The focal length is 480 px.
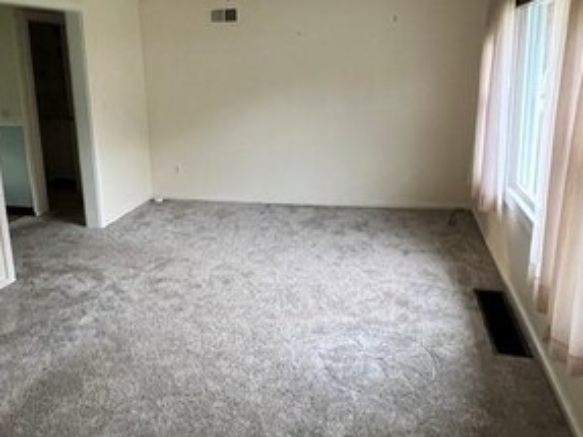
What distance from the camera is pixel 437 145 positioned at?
4647 mm

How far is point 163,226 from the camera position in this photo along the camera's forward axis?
4481mm

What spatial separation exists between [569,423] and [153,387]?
1793 mm

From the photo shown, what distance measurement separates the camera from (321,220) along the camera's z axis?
4.59m

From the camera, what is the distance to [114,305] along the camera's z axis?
3.10 metres

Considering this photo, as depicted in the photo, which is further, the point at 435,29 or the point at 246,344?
the point at 435,29

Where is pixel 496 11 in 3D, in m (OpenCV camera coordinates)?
(1.44, -1.49, 3.34)

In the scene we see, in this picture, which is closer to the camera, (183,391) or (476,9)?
(183,391)

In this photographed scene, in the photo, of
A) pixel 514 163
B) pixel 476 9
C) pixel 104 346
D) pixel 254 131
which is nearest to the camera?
pixel 104 346

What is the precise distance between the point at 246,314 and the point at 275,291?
33cm

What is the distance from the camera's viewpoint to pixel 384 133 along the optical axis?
468 cm

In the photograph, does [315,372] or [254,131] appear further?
[254,131]

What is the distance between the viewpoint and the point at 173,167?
5195 mm

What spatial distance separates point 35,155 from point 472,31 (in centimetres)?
428

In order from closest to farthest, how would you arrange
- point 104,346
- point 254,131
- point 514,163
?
1. point 104,346
2. point 514,163
3. point 254,131

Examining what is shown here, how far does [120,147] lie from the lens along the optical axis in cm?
464

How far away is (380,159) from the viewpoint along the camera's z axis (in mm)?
4781

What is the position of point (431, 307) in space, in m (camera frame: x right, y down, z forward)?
(0.83, 0.51, 3.06)

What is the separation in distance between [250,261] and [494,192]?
73.6 inches

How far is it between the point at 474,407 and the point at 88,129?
3.60 m

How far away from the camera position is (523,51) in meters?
3.28

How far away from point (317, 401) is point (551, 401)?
1.02 metres

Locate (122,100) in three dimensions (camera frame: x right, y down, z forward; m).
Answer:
(-1.67, -1.19, 4.57)
